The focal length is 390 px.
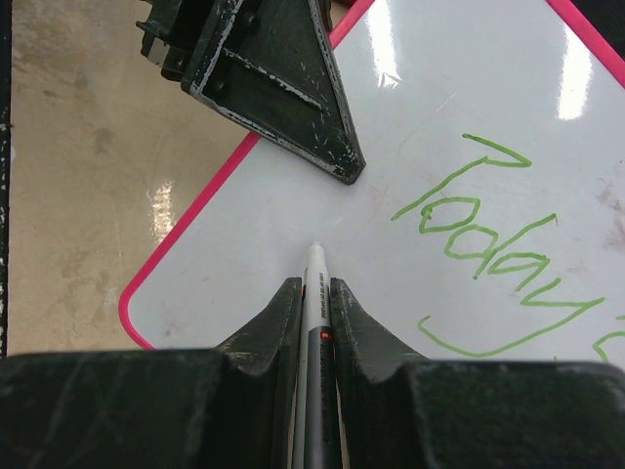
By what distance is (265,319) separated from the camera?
0.328 ft

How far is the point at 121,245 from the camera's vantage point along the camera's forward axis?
0.299m

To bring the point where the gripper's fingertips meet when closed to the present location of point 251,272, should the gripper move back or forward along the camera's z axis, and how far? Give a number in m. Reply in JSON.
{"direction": "forward", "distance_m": 0.048}

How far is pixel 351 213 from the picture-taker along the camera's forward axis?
7.43 inches

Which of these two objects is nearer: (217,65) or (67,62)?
(217,65)

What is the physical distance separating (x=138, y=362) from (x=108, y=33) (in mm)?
398

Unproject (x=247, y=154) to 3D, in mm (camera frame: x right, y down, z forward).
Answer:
(-36, -42, 188)

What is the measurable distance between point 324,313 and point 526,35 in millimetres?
142

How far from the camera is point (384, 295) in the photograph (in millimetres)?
199

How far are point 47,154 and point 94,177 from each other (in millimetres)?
42

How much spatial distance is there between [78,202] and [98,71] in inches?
4.65

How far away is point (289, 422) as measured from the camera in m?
0.086

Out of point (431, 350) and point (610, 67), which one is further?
point (431, 350)

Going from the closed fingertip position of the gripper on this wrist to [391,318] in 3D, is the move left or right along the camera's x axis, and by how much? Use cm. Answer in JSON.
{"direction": "right", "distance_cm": 3.9}

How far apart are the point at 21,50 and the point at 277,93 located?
296 mm

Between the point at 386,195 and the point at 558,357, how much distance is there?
0.125 metres

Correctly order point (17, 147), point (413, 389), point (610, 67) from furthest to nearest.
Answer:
point (17, 147) > point (610, 67) > point (413, 389)

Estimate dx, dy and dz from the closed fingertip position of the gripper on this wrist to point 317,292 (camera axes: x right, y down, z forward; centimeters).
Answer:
(0.1, 0.0, -1.7)

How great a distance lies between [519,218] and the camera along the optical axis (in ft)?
0.597

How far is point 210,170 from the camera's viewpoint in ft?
1.051

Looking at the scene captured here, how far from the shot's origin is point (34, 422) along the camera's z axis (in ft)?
0.099

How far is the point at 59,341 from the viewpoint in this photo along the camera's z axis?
0.915 ft

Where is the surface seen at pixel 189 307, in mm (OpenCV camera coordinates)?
(-71, 36, 210)

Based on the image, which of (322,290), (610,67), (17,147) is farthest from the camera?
(17,147)

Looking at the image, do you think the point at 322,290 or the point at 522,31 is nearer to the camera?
the point at 322,290

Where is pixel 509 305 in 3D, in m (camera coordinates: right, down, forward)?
(0.097, 0.033, 0.196)

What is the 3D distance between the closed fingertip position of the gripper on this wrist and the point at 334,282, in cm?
1.3
